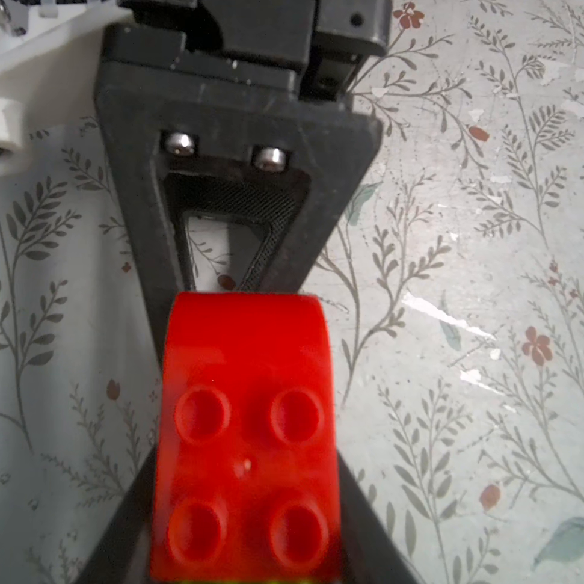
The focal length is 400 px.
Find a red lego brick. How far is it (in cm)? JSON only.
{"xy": [247, 509], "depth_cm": 7.0}
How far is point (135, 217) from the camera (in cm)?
10.9
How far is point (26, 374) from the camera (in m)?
0.162
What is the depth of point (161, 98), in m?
0.094
